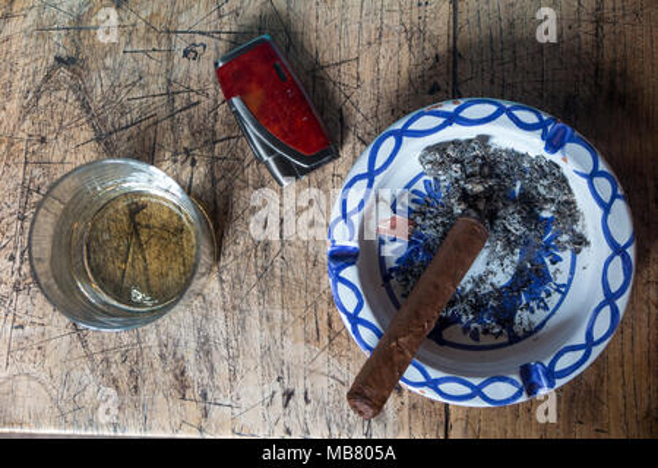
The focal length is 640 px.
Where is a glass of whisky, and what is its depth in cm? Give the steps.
Position in the image: (119, 244)
Edges: (29, 239), (214, 250)
Size in the image = √((214 − 29)² + (250 − 239)²) = 185 px
True size ≈ 9.0 cm
Depth = focal length × true size ÷ size in the image = 640 × 9.0 ÷ 185 = 31.1 cm
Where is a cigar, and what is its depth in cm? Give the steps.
Position in the image: (416, 318)
Edges: (357, 413), (477, 220)
Size in the image = √((477 − 357)² + (413 − 220)²) = 227 px
True size ≈ 9.3 cm
Depth = focal length × true size ÷ size in the image = 640 × 9.3 ÷ 227 = 26.2 cm
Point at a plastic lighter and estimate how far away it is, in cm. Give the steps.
Position in the image: (274, 110)
Edges: (237, 48), (309, 171)
Size in the image = √((309 − 237)² + (171 − 48)²) = 143 px
True size ≈ 6.8 cm
Depth = focal length × true size ÷ size in the image = 640 × 6.8 ÷ 143 = 30.4 cm
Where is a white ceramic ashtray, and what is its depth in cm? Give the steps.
Position in the image: (512, 294)
Edges: (360, 160), (606, 344)
Size in the image = √((606 − 360)² + (344 − 160)²) = 307 px
True size ≈ 13.5 cm
Depth = focal length × true size ÷ size in the image = 640 × 13.5 ÷ 307 = 28.1 cm
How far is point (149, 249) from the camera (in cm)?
31.3
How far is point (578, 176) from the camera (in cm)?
27.1
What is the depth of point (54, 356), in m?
0.319
